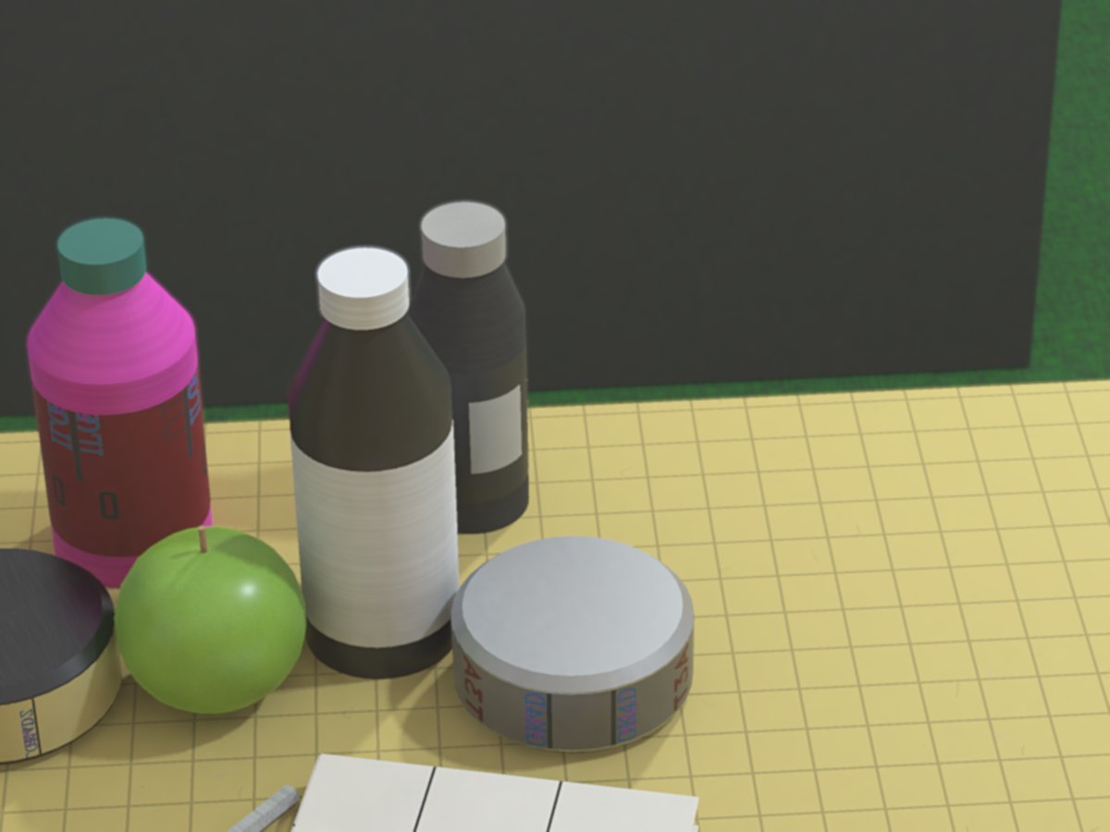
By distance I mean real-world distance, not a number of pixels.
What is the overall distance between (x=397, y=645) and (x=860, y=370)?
153.0cm

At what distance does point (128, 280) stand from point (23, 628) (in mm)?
127

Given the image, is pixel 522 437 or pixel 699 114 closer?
pixel 522 437

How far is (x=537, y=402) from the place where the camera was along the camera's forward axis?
2.642 metres

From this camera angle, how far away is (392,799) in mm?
1100

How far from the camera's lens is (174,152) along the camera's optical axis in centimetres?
249.8

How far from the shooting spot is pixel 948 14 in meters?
2.470

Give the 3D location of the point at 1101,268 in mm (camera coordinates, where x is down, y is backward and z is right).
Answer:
(-125, -2788, 463)

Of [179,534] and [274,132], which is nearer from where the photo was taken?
[179,534]

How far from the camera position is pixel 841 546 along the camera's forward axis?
1229mm

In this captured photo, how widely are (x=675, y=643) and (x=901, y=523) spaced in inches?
5.66

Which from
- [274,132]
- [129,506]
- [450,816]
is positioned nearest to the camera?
[450,816]

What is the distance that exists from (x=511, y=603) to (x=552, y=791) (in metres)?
0.078

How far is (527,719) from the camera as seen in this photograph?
3.699ft

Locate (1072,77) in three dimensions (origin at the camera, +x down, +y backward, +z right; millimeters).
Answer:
(-314, -3048, 479)

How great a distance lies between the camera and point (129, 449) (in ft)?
3.863

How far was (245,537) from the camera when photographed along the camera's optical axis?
1.145 metres

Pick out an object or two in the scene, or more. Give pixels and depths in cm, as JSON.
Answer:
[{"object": "can", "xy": [573, 643], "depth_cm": 113.1}]
